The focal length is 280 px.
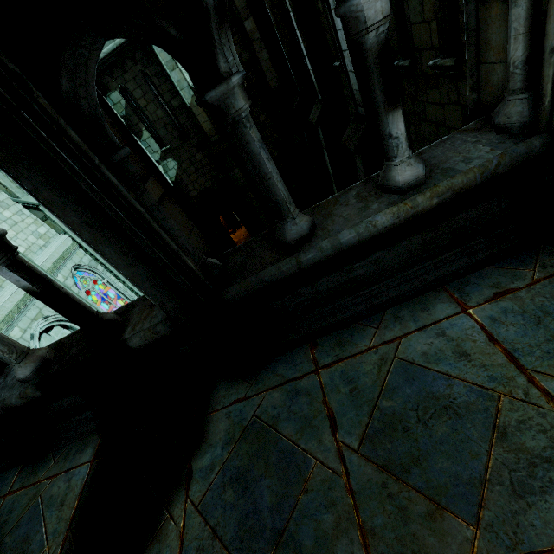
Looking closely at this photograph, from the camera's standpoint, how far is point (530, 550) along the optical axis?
135 cm

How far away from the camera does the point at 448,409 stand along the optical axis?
1901 mm

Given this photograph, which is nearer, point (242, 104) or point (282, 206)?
point (242, 104)

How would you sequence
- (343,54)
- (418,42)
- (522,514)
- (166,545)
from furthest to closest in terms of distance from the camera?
(343,54)
(418,42)
(166,545)
(522,514)

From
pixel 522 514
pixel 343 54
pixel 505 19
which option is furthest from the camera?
pixel 343 54

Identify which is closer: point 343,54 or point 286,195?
point 286,195

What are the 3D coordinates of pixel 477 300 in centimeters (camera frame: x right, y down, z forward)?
(168, 20, 233)

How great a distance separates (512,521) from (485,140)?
2496 mm

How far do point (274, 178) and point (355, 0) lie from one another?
1.05 metres

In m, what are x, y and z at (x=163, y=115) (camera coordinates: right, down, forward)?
(-4.62, -6.55, 11.24)

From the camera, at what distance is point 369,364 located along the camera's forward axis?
238cm

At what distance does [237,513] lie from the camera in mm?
2055

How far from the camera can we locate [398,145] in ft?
6.68

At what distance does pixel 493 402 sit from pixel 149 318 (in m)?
2.83

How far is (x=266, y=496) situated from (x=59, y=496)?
2517 millimetres

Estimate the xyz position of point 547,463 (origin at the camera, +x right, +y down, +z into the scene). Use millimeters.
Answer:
(1489, 1027, 1524)

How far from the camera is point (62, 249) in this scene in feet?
41.0

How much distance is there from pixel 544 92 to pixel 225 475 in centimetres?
359

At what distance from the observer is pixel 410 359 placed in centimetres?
225

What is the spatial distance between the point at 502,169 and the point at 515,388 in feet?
4.99

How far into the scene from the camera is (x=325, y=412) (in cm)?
227

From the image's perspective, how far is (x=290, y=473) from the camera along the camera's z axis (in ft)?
6.82

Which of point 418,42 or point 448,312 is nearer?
point 448,312
